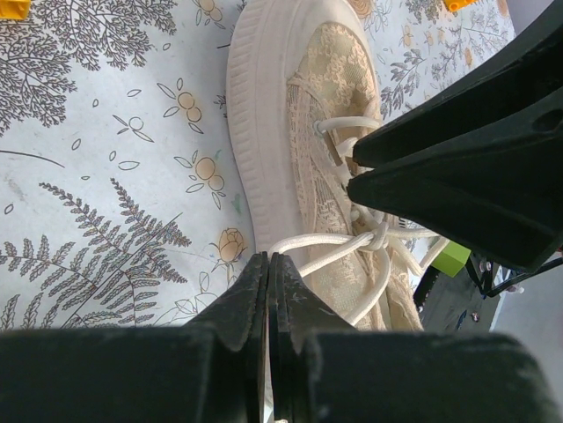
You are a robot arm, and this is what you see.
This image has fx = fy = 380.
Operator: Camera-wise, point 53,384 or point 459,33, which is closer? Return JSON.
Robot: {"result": "point 53,384"}
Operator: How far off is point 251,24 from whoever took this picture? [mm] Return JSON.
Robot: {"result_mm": 193}
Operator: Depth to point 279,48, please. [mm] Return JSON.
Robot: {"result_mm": 182}
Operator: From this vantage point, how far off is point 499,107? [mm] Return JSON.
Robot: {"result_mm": 150}
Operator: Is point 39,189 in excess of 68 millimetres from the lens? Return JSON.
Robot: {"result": true}
